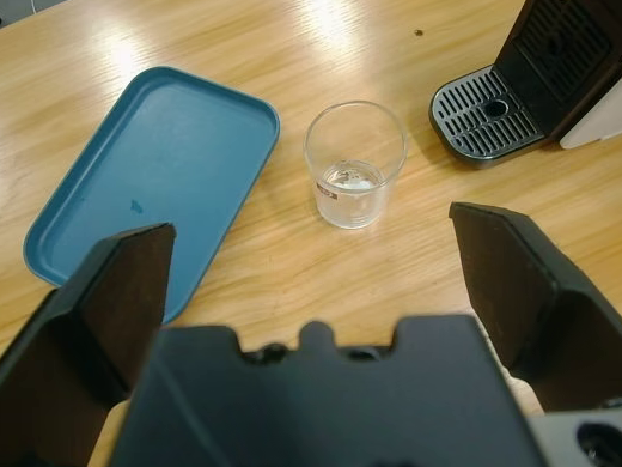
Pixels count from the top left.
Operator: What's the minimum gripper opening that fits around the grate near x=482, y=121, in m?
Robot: About 0.072 m.
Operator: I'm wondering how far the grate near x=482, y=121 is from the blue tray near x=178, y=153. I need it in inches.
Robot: The distance is about 11.1 in.
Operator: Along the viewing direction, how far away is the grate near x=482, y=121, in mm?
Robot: Looks like 307 mm.
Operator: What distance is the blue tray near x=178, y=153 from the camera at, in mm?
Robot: That's 349 mm.
